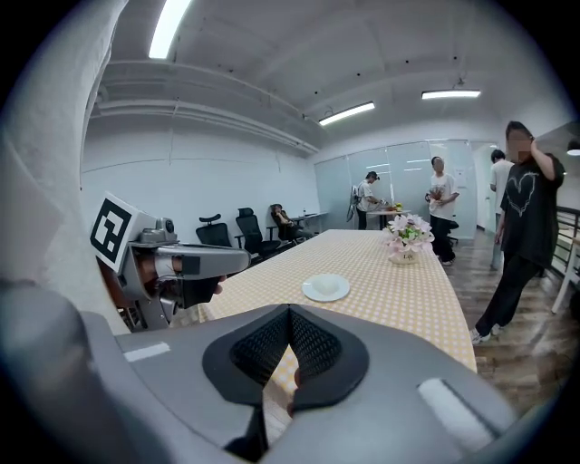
Which one's nearer, pixel (223, 199) or pixel (335, 141)? -> pixel (223, 199)
Estimate depth: pixel (197, 209). [m] -> approximately 2.05 m
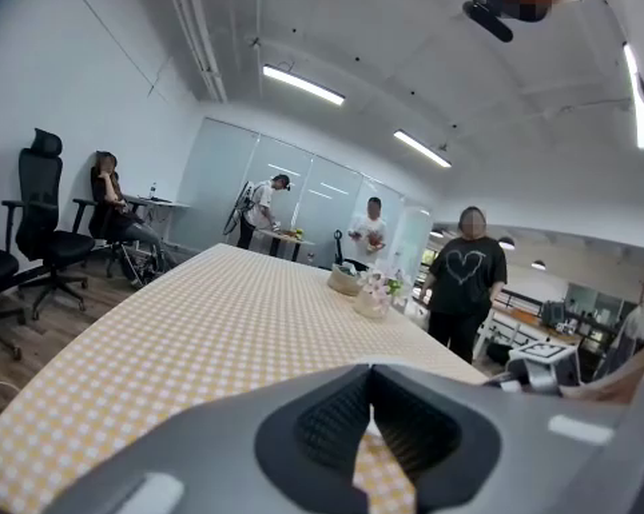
Which one's nearer, pixel (504, 333) or pixel (466, 158)? -> pixel (504, 333)
Estimate depth: pixel (211, 238). [m] -> approximately 3.66 m
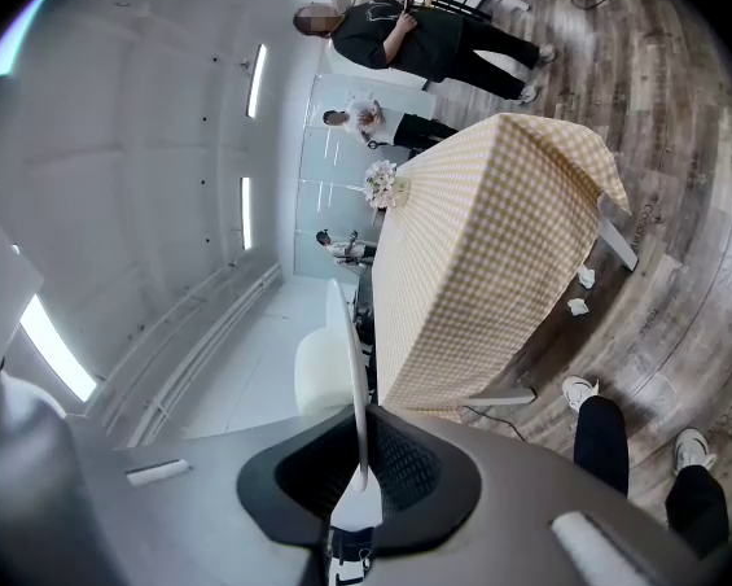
Which one's nearer, pixel (281, 202) or pixel (469, 164)? -> pixel (469, 164)
Estimate depth: pixel (404, 401). [m] -> approximately 0.57 m
